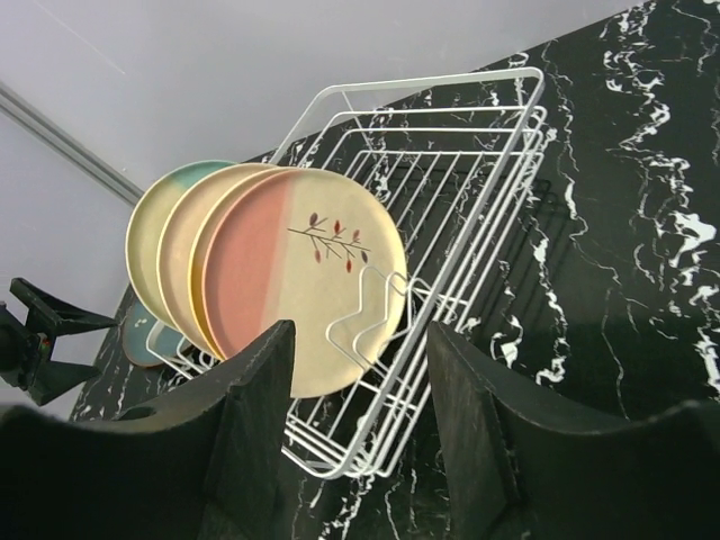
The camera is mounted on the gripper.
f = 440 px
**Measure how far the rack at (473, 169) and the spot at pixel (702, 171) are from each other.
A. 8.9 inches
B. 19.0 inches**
A

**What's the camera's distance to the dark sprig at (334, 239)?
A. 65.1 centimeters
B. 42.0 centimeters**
B

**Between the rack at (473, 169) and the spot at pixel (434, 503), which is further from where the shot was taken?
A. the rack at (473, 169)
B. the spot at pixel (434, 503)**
A

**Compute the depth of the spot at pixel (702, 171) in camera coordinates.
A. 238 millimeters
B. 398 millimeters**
B

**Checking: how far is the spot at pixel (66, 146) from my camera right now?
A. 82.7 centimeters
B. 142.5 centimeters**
A

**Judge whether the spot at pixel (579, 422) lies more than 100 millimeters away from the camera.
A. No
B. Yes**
A

